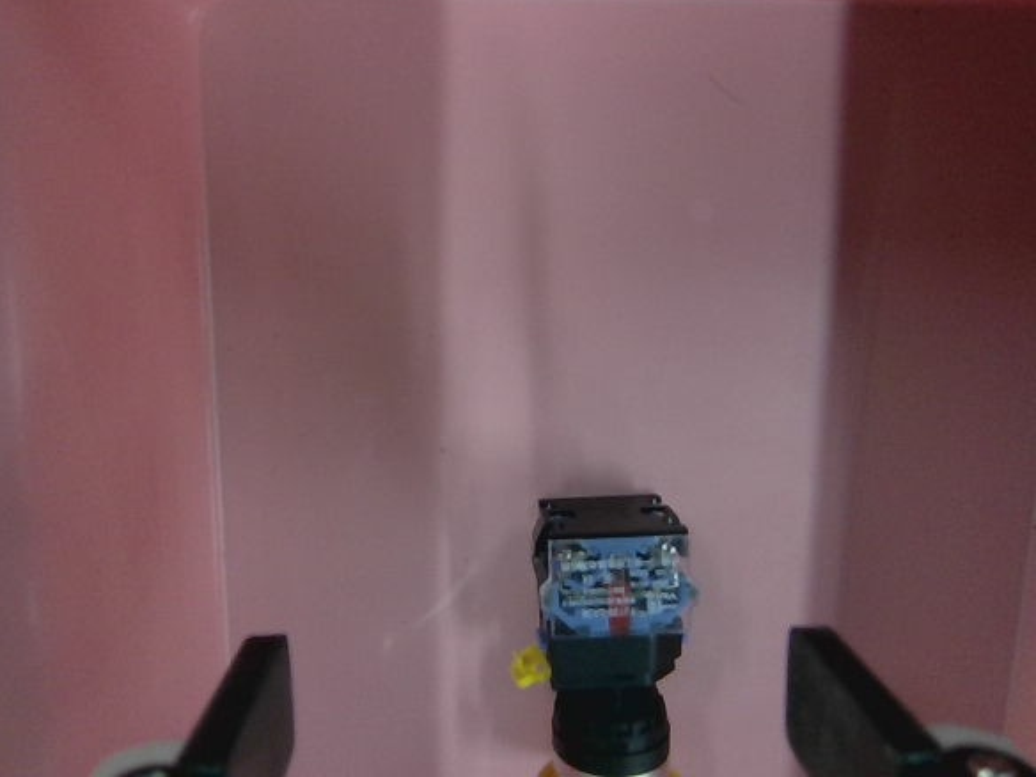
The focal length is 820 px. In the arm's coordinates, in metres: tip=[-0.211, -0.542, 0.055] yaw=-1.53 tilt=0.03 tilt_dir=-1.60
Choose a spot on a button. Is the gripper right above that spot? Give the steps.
Button: at (611, 627)
Spot straight below the gripper: (513, 553)
Gap right in the picture ≈ 0.020 m
Gap up in the picture ≈ -0.007 m
Picture right, in the arm's axes = (cos(yaw), sin(yaw)) = (cos(-1.53), sin(-1.53)) = (0.041, -0.999)
Picture up, in the arm's axes = (-sin(yaw), cos(yaw)) = (0.999, 0.041)
Move = gap right · picture right + gap up · picture up = 0.020 · (0.041, -0.999) + (-0.007) · (0.999, 0.041) = (-0.006, -0.020) m
Target = tip + move = (-0.211, -0.542) + (-0.006, -0.020) = (-0.217, -0.562) m
Length of the move = √((-0.006)² + (-0.020)²) = 0.021 m
Lined up (within 0.02 m)? 0.021 ≥ 0.02, so no
